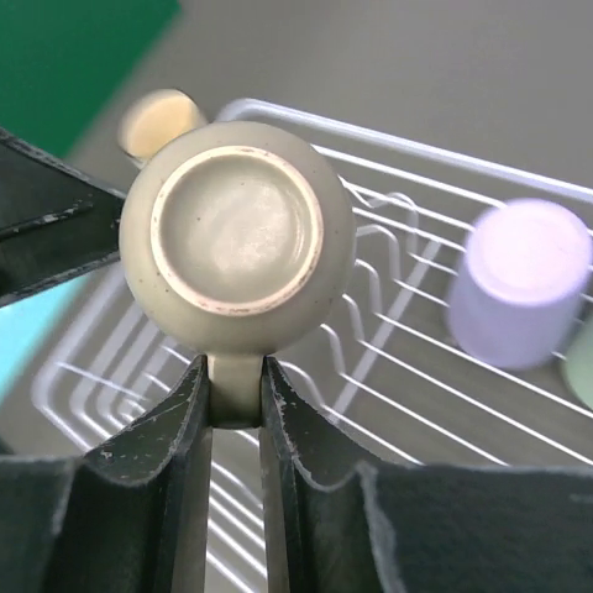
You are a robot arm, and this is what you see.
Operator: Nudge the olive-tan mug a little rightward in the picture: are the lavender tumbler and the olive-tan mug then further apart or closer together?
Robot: closer together
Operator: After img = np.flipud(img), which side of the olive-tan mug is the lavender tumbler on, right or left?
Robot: right
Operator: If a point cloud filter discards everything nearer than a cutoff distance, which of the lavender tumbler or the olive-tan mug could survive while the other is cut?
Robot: the lavender tumbler
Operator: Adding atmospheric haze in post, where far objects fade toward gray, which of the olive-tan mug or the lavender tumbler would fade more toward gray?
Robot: the lavender tumbler
